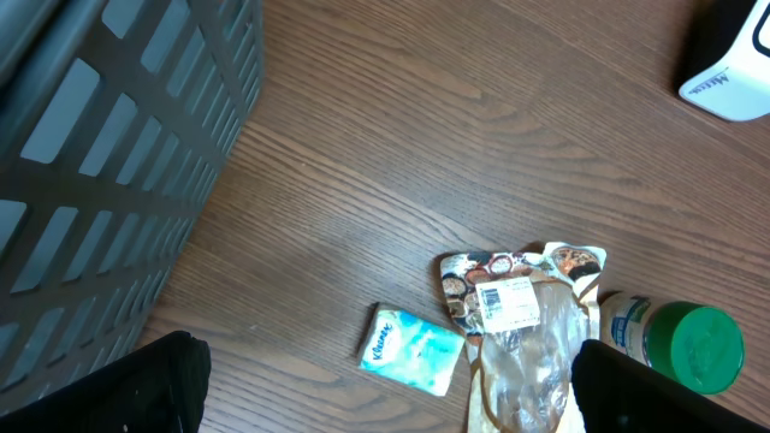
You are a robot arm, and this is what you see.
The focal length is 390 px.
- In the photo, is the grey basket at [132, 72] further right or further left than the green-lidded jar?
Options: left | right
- left
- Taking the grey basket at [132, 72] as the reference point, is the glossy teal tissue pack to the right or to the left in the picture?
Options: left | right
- right
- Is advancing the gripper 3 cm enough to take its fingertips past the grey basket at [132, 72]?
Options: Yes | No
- No
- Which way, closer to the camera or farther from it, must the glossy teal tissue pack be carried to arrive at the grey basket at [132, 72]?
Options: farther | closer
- closer
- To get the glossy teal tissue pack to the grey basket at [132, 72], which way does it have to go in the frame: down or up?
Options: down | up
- up
